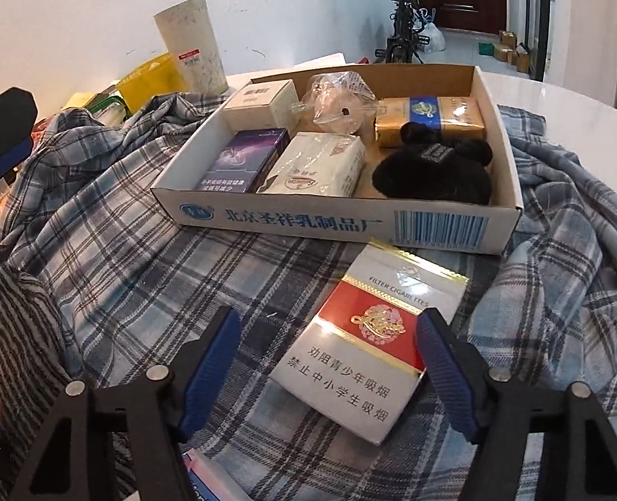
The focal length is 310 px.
Is the purple pack at (246, 162) nearer the camera than the shallow cardboard box at (346, 225), or is it the reverse? Answer: In this photo, of the purple pack at (246, 162) and the shallow cardboard box at (346, 225), the one closer to the camera is the shallow cardboard box.
I need to know if the spot at (445, 207) is closer than 0.069 m to the camera. (yes/no) Answer: No
How far is the red-and-white cigarette pack at (369, 343) from me, looking through this camera? Answer: In camera coordinates, the red-and-white cigarette pack at (369, 343) has a depth of 0.125 m.
Of the white box at (261, 97) and the spot at (534, 278), which sits deeper in the scene? Answer: Of the pair the white box at (261, 97) and the spot at (534, 278), the one farther out is the white box at (261, 97).
What's the camera depth reading for the spot at (174, 429)? Answer: Seen from the camera, the spot at (174, 429) lies at a depth of 0.060 m.
Along the viewing direction, how far away is the plaid shirt at (116, 237)? Answer: Relative to the camera, the plaid shirt at (116, 237) sits at a depth of 0.253 m.
